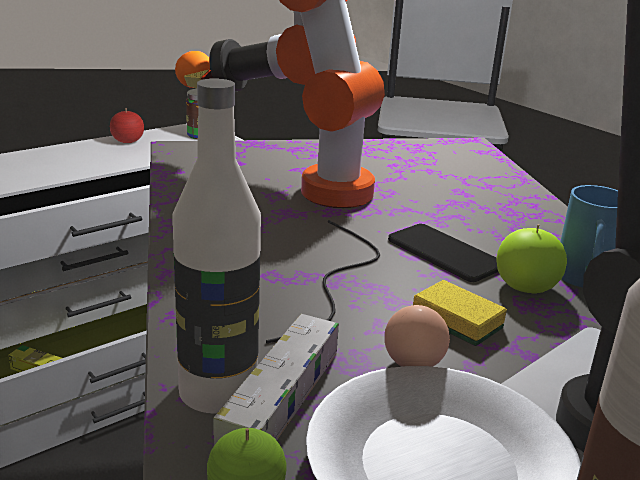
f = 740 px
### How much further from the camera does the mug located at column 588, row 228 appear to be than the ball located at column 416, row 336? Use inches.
7 inches

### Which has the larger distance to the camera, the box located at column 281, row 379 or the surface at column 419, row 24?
The surface at column 419, row 24

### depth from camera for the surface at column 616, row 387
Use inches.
18 inches

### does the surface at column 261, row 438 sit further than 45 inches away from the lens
No

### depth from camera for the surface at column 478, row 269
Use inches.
38 inches

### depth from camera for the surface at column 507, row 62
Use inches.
182 inches

